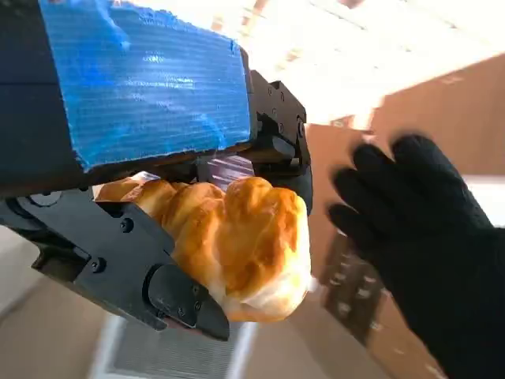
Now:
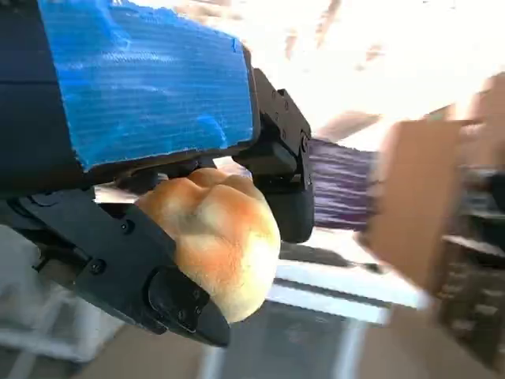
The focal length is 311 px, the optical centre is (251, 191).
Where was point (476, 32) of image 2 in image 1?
[377, 55]
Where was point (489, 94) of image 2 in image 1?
[381, 110]
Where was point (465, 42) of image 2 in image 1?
[368, 62]
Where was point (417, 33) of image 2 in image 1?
[331, 45]
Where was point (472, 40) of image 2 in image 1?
[373, 61]
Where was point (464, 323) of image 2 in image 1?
[347, 305]
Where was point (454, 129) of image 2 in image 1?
[354, 137]
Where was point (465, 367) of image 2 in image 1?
[343, 342]
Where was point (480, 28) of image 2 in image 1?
[380, 52]
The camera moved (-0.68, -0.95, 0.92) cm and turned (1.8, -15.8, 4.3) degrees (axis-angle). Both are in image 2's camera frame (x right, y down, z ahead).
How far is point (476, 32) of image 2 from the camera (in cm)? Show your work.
Same point in image 1: (377, 55)
Lens distortion: small
With the camera's turn undone = (377, 55) rotated by (-1.8, 15.8, -4.3) degrees = (477, 31)
Shift in x = 477 − 476 = 1 px, too small to triangulate
Estimated depth ≈ 298.1 cm
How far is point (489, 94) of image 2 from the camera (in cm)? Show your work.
Same point in image 1: (381, 110)
Lens distortion: small
With the camera's turn undone = (381, 110) rotated by (-1.8, 15.8, -4.3) degrees = (488, 93)
Shift in x = 488 − 489 = -1 px, too small to triangulate
Estimated depth ≈ 285.1 cm
